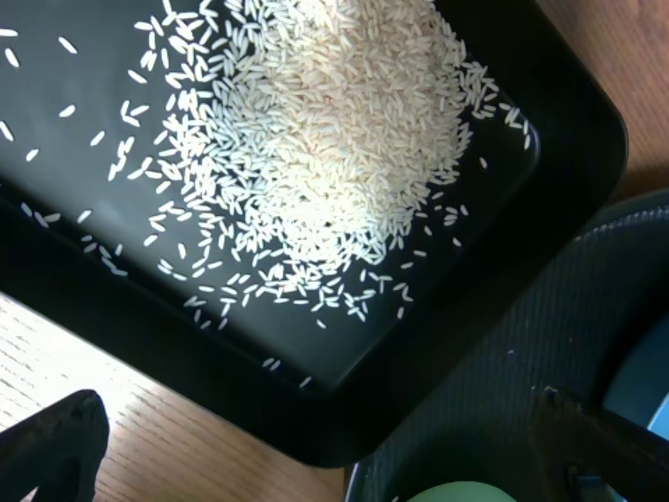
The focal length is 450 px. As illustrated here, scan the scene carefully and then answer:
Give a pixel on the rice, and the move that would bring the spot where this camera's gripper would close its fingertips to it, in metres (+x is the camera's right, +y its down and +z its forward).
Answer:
[332, 133], offset (0.003, -0.083, 0.093)

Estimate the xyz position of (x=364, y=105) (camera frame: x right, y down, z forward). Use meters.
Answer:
(0.012, -0.060, 0.188)

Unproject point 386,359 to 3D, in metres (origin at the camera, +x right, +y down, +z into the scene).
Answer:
(0.025, 0.053, 0.222)

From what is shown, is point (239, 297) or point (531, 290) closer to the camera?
point (239, 297)

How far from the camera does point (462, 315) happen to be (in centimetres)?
20.7

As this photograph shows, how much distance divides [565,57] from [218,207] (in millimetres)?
143

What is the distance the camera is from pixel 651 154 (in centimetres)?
23.3

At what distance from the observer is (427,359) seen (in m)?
0.207

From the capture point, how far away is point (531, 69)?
183 mm

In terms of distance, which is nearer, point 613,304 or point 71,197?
point 71,197

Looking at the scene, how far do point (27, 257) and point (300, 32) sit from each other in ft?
0.435

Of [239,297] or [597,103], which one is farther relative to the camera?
[239,297]

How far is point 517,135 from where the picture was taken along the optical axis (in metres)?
0.208

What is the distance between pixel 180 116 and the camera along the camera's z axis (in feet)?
0.570

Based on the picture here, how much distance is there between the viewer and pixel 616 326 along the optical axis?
0.257m

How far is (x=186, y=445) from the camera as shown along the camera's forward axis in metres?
0.224

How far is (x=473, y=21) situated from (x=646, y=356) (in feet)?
0.645

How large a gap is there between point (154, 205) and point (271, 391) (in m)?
0.099
